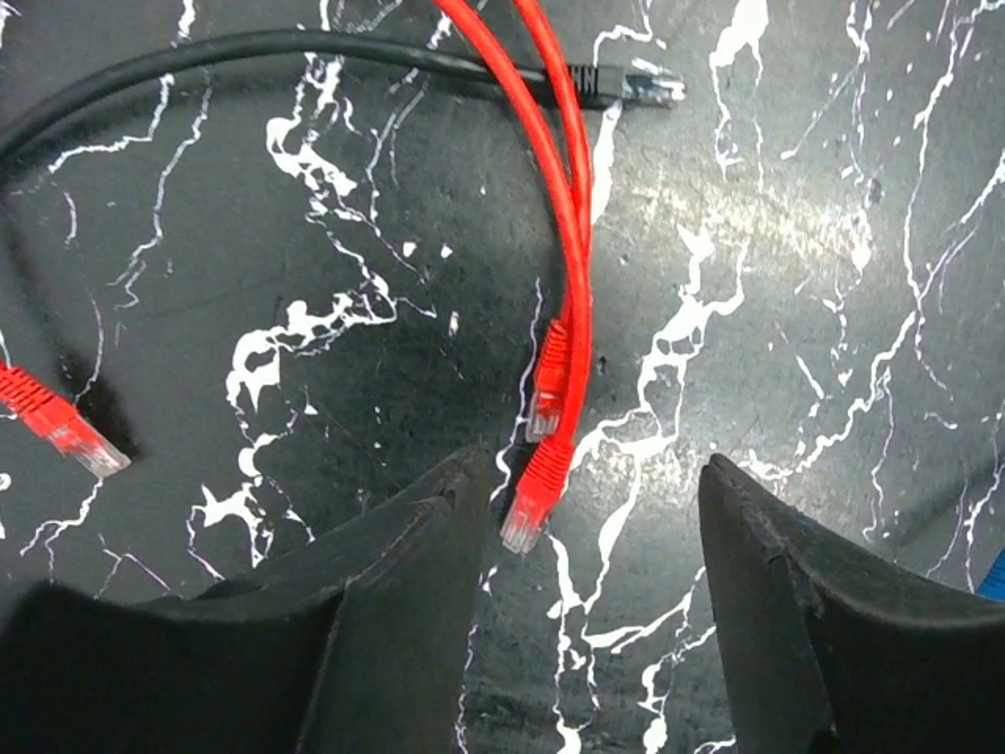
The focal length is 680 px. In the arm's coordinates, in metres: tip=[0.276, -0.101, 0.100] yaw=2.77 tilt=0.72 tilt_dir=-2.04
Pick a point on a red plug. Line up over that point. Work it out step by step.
Red plug: at (43, 409)
Going straight down, the gripper lands at: (575, 400)
Error right in the picture ≈ -0.170 m
Error up in the picture ≈ -0.001 m
Picture right, in the arm's axes = (cos(yaw), sin(yaw)) = (cos(2.77), sin(2.77)) = (-0.932, 0.363)
Picture up, in the arm's axes = (-sin(yaw), cos(yaw)) = (-0.363, -0.932)
Move = error right × picture right + error up × picture up = -0.170 × (-0.932, 0.363) + (-0.001) × (-0.363, -0.932) = (0.159, -0.061) m
Target = tip + move = (0.276, -0.101) + (0.159, -0.061) = (0.435, -0.162) m
Length of the move = √(0.159² + (-0.061)²) = 0.170 m
Lined up to begin with (within 0.02 m)? 0.170 ≥ 0.02, so no
